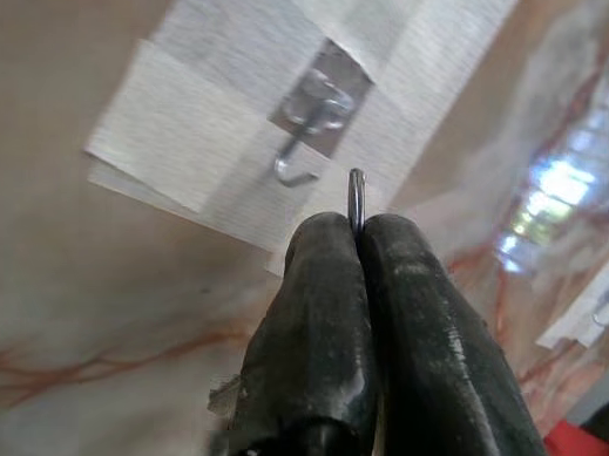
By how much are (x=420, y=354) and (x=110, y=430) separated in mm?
124

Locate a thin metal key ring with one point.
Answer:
[356, 201]

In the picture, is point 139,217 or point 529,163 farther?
point 529,163

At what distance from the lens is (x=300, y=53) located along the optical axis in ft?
0.377

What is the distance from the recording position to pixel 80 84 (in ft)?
0.310

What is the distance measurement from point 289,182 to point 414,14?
56 millimetres

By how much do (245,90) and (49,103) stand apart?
42 millimetres

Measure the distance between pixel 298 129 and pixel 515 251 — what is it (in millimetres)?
143

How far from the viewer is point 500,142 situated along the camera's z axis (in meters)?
0.173

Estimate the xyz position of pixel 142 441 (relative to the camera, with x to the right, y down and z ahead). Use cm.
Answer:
(-5.3, 7.0, 15.6)

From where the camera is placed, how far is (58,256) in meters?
0.110

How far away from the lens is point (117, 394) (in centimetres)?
14.1

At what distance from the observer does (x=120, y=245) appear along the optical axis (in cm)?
11.6

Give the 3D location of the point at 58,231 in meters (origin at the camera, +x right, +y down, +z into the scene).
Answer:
(-0.056, 0.001, 0.107)

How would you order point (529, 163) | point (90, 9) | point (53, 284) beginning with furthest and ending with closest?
point (529, 163) > point (53, 284) > point (90, 9)

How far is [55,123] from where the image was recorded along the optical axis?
96mm

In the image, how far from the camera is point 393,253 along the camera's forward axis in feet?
0.248

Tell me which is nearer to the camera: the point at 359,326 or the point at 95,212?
the point at 359,326
